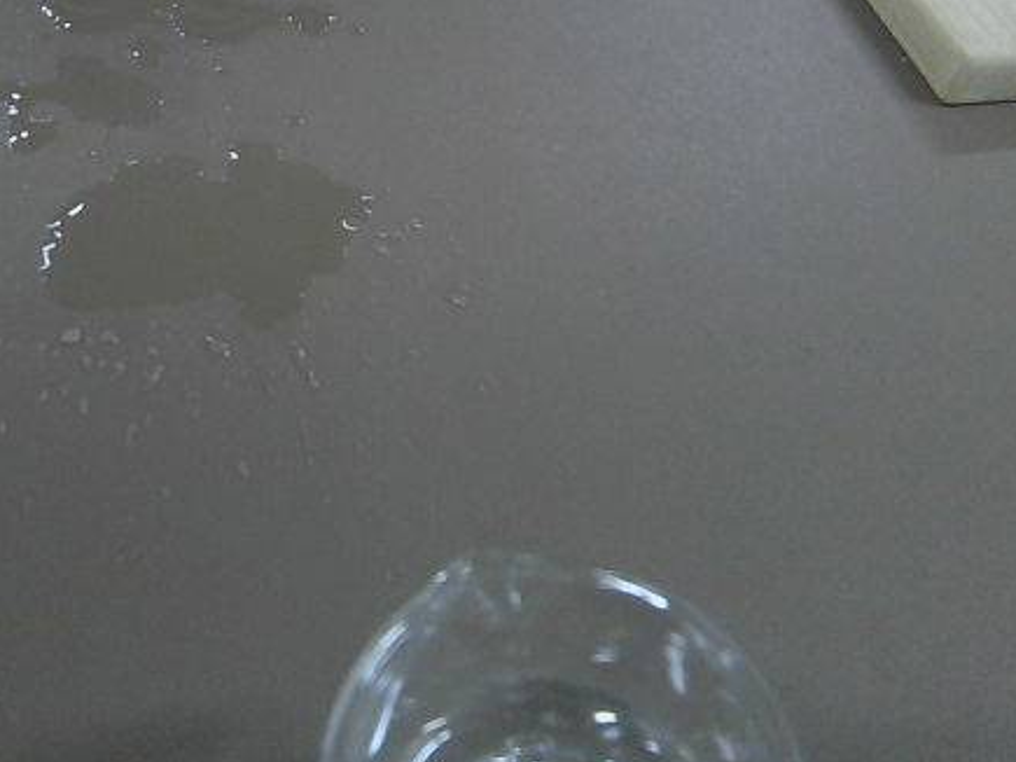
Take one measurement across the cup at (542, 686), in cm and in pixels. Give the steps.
Physical size ≈ 7.6 cm
Edges: (344, 686), (767, 686)
Size in pixels = 767 − 344 = 423 px
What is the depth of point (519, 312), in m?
0.26
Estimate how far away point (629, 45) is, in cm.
32.8
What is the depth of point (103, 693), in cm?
19.2
